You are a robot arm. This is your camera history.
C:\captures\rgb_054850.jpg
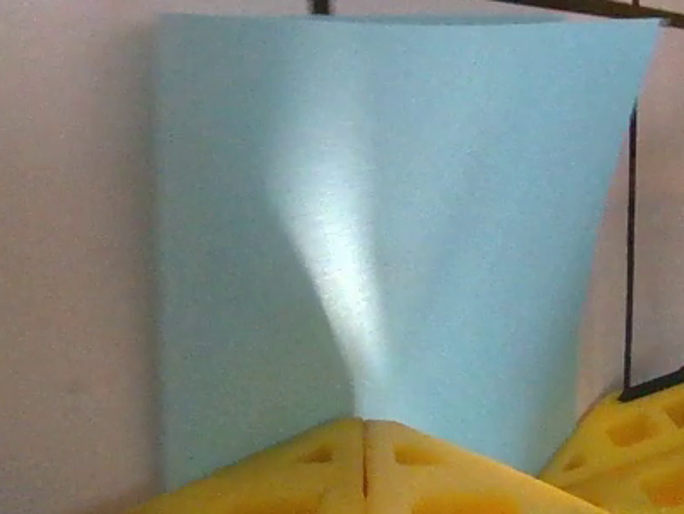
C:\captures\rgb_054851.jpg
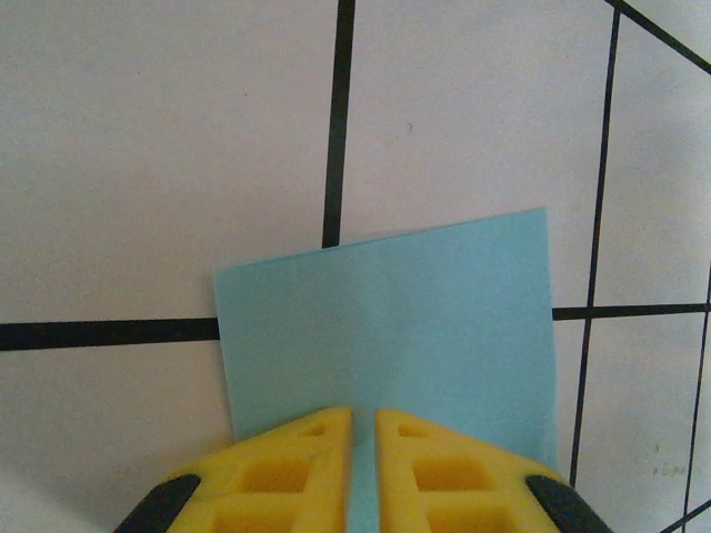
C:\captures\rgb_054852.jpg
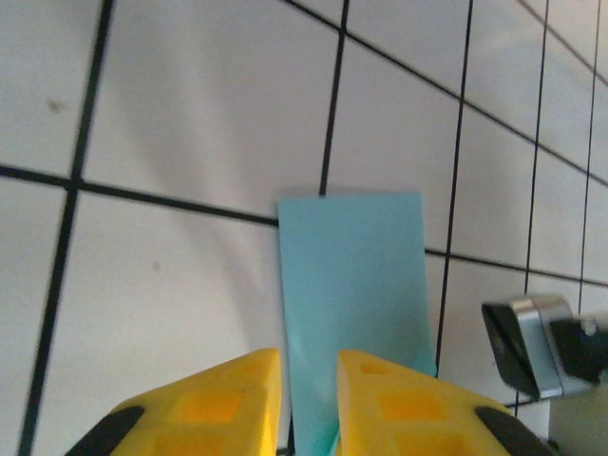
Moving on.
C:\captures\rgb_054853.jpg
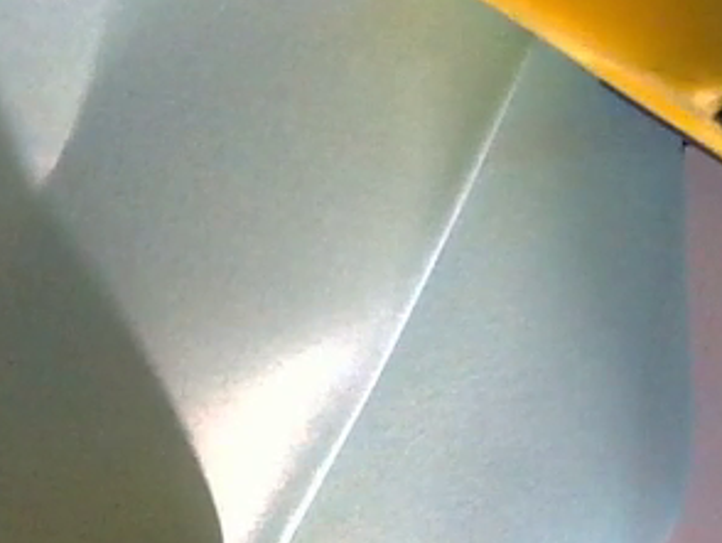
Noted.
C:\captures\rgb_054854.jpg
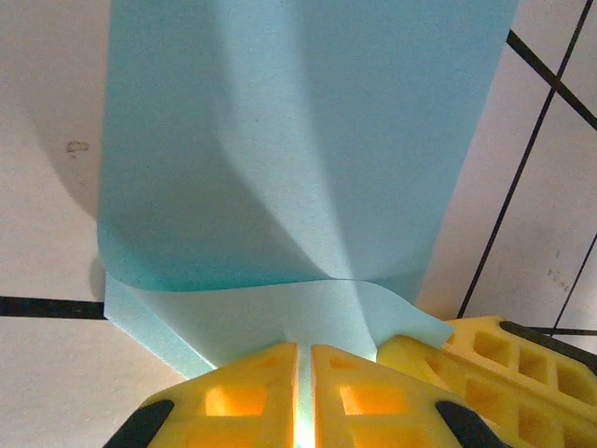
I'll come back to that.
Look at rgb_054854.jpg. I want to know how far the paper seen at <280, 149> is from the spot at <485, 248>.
101 mm
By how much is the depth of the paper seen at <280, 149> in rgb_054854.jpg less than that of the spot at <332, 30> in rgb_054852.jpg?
96 mm
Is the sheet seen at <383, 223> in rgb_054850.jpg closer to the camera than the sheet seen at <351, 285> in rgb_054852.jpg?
Yep
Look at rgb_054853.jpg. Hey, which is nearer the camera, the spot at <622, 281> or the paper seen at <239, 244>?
The paper seen at <239, 244>
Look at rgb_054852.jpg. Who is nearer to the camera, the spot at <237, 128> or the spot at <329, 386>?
The spot at <237, 128>
